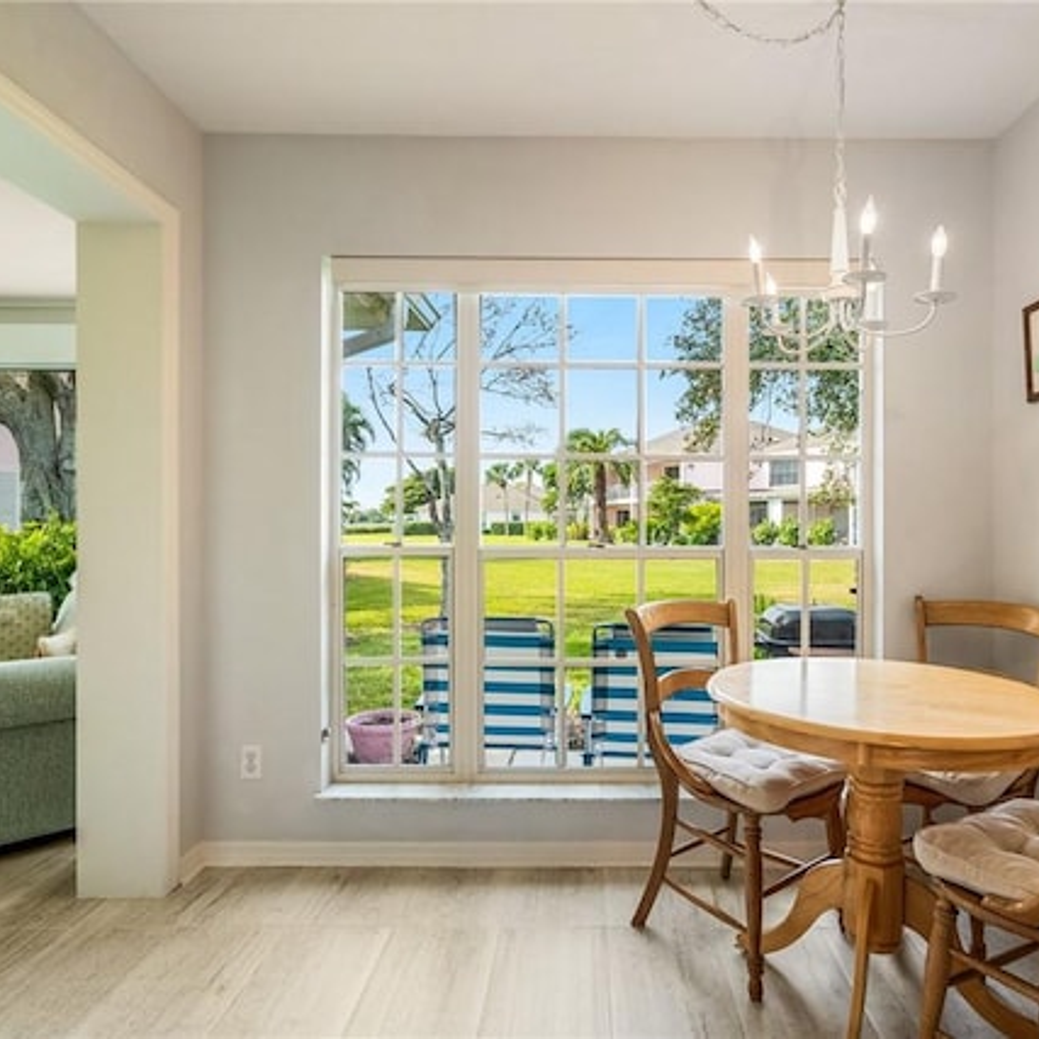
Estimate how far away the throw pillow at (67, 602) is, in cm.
358.1
